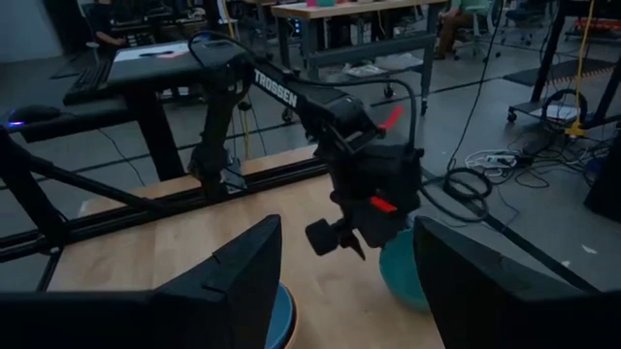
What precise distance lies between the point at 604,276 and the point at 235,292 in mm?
1969

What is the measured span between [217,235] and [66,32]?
20.072 ft

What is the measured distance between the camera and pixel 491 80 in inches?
149.22

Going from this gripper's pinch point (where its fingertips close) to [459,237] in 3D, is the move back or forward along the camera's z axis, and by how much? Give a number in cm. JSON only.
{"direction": "back", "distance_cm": 2.5}

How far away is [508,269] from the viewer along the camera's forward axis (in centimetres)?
6.6

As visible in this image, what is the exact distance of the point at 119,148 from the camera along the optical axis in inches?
110.81

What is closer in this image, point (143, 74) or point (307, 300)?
point (307, 300)

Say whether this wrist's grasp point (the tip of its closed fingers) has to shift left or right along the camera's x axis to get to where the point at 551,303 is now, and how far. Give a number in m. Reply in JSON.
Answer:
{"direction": "right", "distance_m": 0.026}

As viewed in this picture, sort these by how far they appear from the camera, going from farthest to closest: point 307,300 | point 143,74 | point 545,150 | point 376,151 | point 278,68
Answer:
point 545,150, point 143,74, point 307,300, point 278,68, point 376,151

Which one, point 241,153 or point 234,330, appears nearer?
point 234,330

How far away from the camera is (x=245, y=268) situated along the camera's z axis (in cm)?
7.1

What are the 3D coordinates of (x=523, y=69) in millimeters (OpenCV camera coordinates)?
(2754, -1401, 4082)

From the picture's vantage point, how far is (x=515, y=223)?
1.757 m

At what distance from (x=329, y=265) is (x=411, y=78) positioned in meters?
3.471

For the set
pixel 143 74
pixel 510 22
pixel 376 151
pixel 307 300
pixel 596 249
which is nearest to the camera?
pixel 376 151

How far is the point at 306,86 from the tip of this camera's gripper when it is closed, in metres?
0.394

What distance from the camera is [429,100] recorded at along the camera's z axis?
11.101 ft

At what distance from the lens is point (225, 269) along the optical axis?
6.9cm

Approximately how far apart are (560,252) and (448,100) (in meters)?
2.159

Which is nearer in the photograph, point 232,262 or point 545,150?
point 232,262

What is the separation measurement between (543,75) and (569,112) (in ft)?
1.865

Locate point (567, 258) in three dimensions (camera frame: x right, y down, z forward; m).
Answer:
(1.249, 0.403, 1.532)

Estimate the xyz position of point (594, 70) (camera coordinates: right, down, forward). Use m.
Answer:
(3.032, -1.144, 3.365)

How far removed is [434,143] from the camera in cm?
257.2

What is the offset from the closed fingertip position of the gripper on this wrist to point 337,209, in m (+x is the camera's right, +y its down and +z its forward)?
(0.049, 0.063, 0.663)

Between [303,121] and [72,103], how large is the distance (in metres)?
0.902

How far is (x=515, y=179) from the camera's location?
6.890ft
